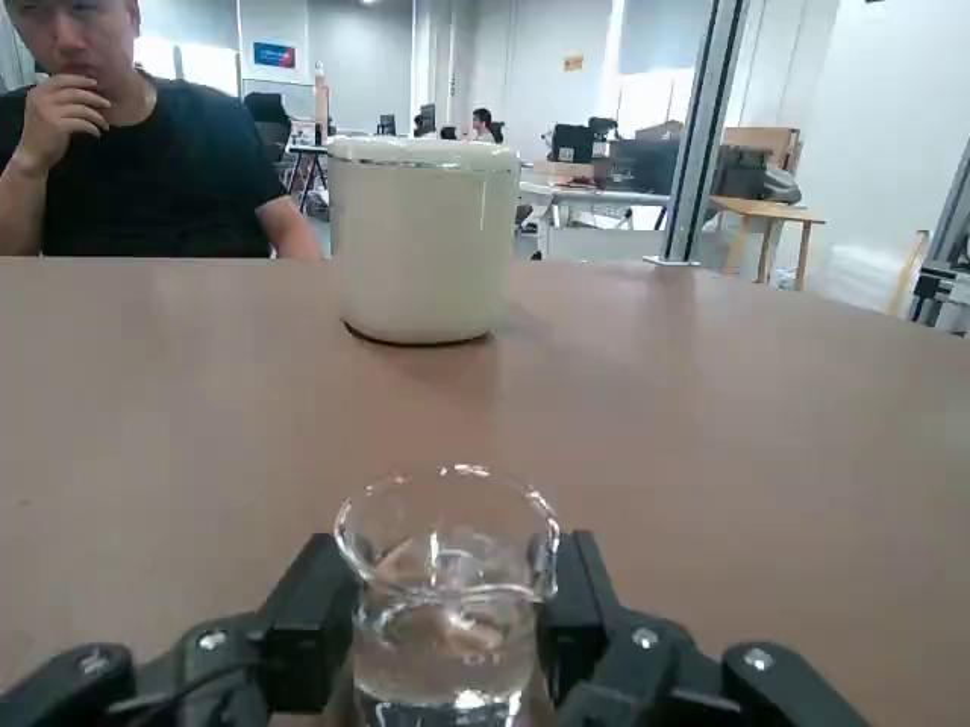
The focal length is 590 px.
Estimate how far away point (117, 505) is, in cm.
22.4
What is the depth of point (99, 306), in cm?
45.2
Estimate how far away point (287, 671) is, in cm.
11.0
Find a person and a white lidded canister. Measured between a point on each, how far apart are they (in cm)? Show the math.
Person: at (129, 167), depth ≈ 101.2 cm
White lidded canister: at (425, 235), depth ≈ 38.7 cm
Gap across the image ≈ 64.2 cm
Depth gap = 101.2 - 38.7 = 62.5 cm
Distance = sqrt(gap across the image^2 + depth gap^2) = sqrt(64.2^2 + 62.5^2) = 89.6 cm
